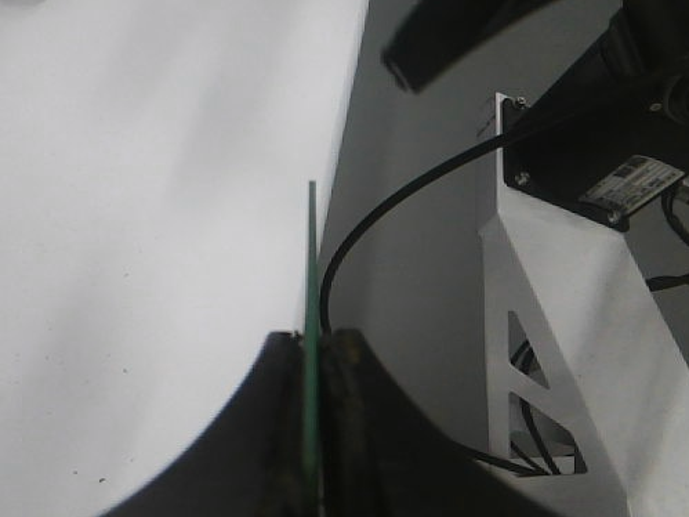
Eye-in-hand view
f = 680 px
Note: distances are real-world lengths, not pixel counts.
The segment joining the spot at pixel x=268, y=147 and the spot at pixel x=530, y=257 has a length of 7.0 inches.
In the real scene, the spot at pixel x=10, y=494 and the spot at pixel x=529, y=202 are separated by 13.0 inches, point to point.
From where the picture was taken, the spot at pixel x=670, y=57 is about 12.7 inches away.
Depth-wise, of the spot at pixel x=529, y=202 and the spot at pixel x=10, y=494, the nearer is the spot at pixel x=10, y=494.
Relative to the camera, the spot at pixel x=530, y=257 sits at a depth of 16.9 inches.
